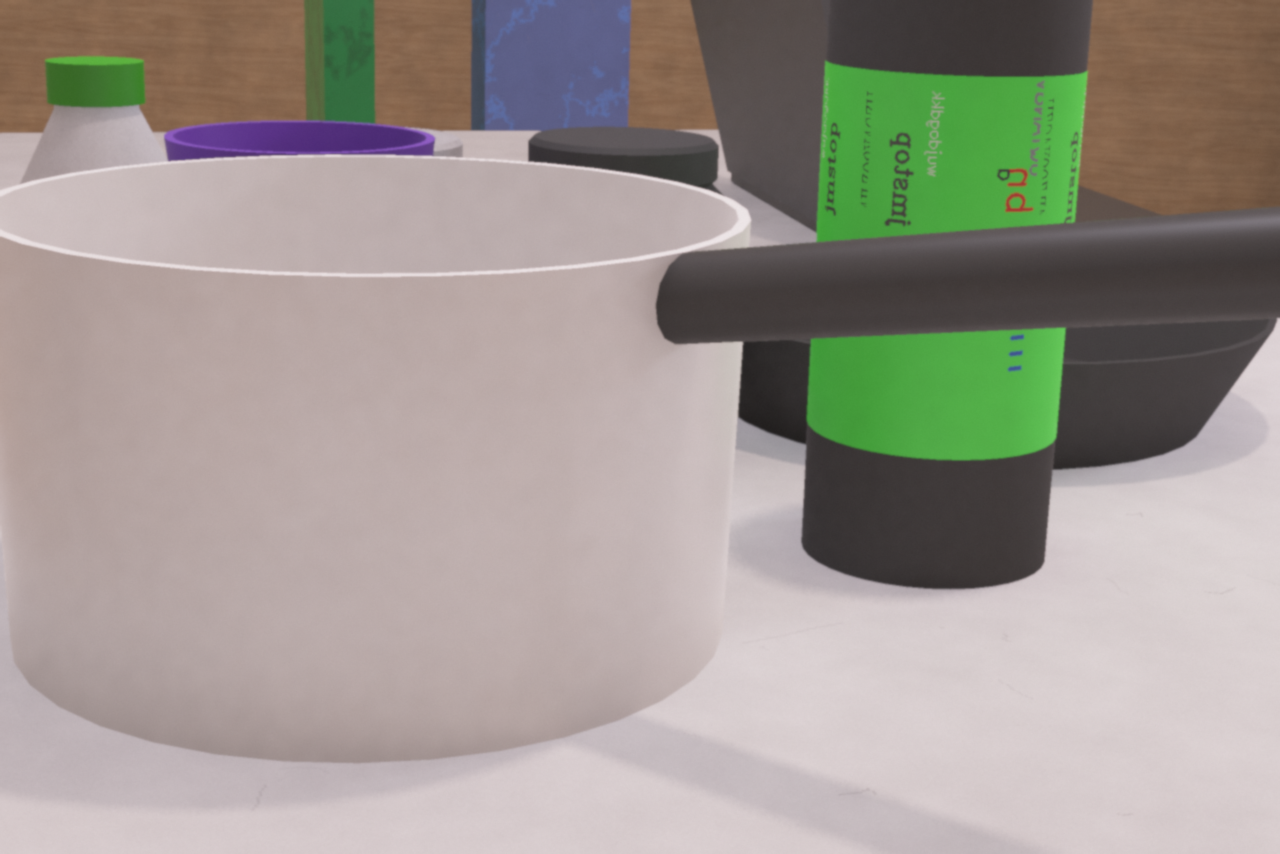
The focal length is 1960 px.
Input: Say the depth of point [488, 638]. (Unit: m) No need to be exact.
Output: 0.45 meters
Input: Checking: how far is the pot near [442, 428] from my camera right now, in m? No need to be exact.
Output: 0.44 meters
Input: Which has the larger depth value, point [91, 419] or point [238, 131]?
Output: point [238, 131]
